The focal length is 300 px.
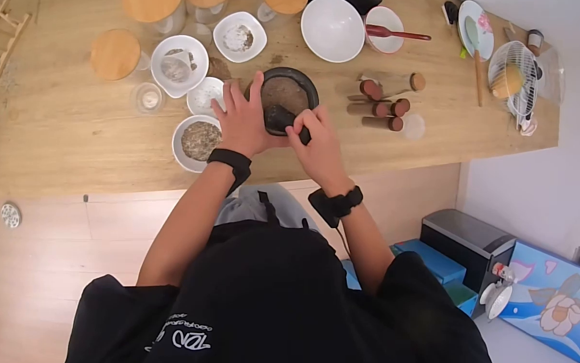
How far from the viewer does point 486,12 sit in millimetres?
715

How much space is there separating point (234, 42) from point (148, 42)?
182 millimetres

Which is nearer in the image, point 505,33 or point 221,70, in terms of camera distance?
point 221,70

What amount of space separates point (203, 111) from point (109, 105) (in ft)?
0.658

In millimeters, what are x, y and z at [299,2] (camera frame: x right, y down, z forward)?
(23, -321, 466)

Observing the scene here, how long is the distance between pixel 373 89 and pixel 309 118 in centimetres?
17.9

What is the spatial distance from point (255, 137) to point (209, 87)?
0.619ft

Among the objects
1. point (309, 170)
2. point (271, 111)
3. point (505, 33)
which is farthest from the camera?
point (505, 33)

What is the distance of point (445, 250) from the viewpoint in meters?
1.649

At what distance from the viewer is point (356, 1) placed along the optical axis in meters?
0.538

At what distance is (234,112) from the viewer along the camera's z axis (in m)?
0.497

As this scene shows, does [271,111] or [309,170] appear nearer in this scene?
[309,170]

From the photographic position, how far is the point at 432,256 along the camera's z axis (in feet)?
5.224

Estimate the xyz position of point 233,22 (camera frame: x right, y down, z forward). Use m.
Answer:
(-0.110, -0.325, 0.537)

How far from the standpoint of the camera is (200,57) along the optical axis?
52.6 centimetres

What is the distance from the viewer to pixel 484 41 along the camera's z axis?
74.8 cm

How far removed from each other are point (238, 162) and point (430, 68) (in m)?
0.637

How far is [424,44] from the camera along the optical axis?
2.319 ft

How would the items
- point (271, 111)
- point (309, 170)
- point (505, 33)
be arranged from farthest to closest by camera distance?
point (505, 33)
point (271, 111)
point (309, 170)

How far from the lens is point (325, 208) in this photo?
0.511 metres

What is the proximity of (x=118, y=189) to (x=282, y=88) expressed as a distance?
0.418 m

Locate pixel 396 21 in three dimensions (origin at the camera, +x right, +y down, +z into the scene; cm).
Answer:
(26.2, -36.7, 59.7)
